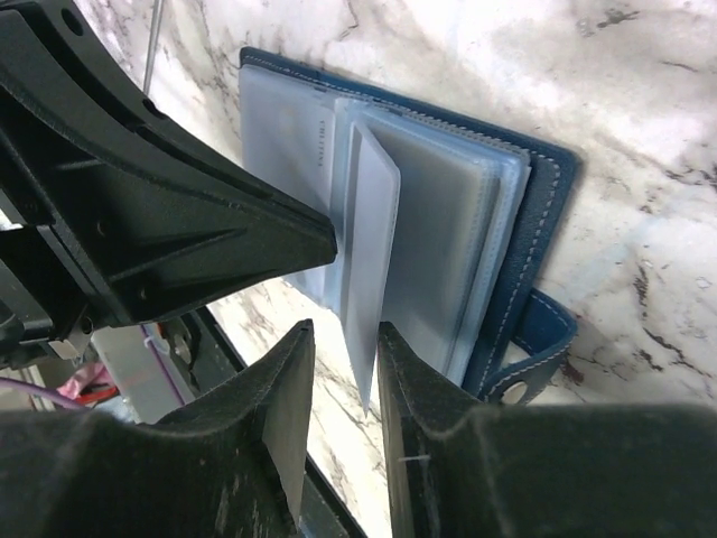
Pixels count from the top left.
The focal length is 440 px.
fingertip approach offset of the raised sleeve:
1.7 cm
